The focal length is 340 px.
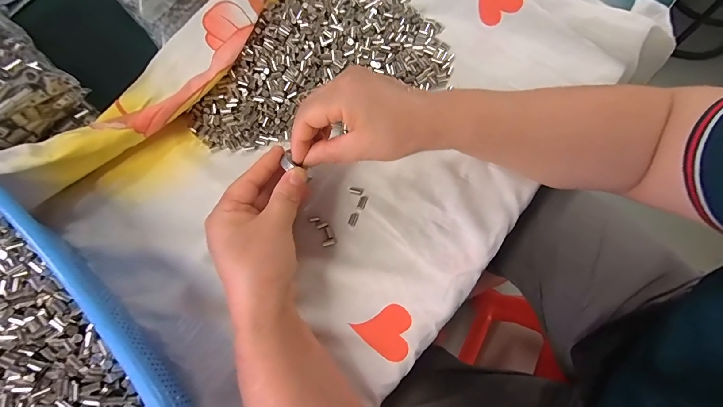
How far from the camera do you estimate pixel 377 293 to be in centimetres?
28.4

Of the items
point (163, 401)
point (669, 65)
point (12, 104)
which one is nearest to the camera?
point (163, 401)

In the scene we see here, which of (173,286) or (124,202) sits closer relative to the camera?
(173,286)

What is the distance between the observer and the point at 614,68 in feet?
1.145

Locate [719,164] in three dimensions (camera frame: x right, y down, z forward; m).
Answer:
(0.228, -0.025, 0.217)

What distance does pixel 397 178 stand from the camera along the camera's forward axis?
12.58 inches

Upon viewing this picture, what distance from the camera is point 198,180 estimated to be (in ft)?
1.064

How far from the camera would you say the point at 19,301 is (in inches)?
9.26

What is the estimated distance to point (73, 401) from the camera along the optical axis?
0.727 ft

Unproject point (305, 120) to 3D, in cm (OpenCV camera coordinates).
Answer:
(-4.0, -5.9, 24.3)

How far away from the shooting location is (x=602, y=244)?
17.32 inches

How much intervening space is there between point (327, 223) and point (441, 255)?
4.11 inches

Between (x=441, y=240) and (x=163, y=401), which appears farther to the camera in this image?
(x=441, y=240)

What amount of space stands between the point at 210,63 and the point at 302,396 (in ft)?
1.005

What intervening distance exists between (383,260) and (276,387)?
0.127 meters

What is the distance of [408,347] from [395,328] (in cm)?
1.7

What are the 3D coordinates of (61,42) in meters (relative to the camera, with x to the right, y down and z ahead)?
(-0.393, -0.211, 0.447)

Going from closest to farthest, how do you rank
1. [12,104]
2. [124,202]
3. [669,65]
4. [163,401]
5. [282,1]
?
[163,401] → [12,104] → [124,202] → [282,1] → [669,65]

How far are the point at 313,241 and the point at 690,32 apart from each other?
1.576 m

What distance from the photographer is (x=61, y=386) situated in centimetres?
22.4

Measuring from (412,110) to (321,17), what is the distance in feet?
0.638

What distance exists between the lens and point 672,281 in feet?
1.334

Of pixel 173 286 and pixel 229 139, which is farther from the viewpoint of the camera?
pixel 229 139
